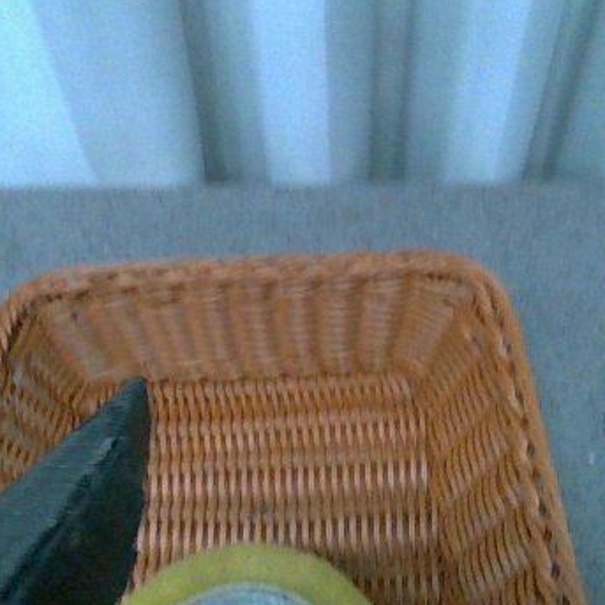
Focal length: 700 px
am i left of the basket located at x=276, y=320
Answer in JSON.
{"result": false}
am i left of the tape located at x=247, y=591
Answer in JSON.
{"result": false}
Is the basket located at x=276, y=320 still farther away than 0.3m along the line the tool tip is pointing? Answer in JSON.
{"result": false}
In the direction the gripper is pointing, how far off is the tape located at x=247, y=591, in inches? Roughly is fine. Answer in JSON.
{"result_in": 3}
